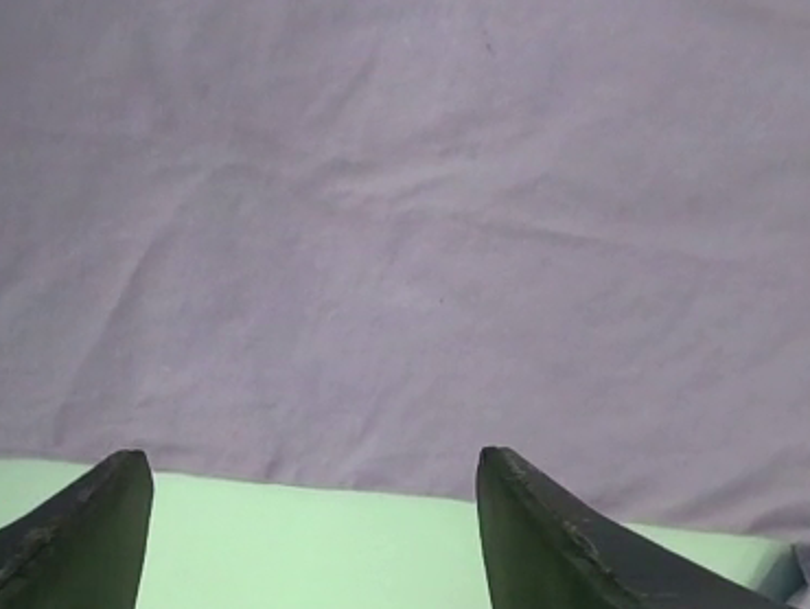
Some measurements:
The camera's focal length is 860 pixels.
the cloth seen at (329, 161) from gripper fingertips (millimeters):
146
